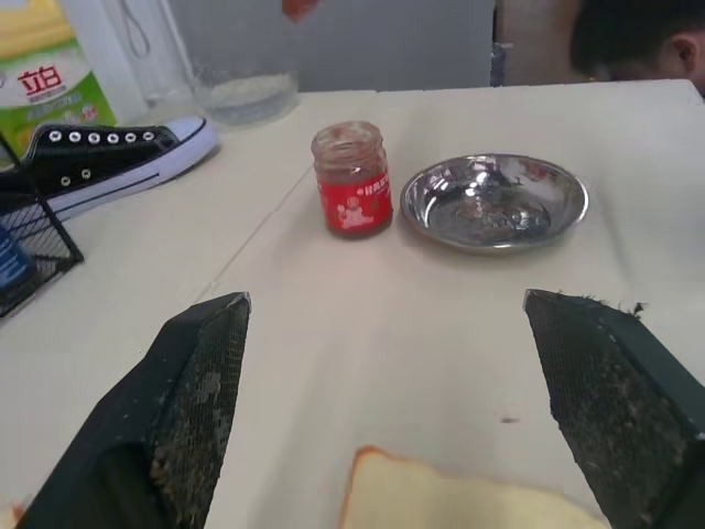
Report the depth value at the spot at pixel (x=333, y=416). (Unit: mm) approx. 230 mm
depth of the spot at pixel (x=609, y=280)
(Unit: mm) approx. 281 mm
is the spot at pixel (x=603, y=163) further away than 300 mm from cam yes
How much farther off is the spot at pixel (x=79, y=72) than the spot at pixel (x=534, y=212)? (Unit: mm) approx. 195 mm
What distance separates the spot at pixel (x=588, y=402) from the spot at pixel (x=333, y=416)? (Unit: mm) approx. 171 mm
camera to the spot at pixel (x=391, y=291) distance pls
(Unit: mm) approx. 304 mm
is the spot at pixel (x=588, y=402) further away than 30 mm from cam yes
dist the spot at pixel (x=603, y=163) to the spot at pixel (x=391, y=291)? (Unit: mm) approx. 249 mm
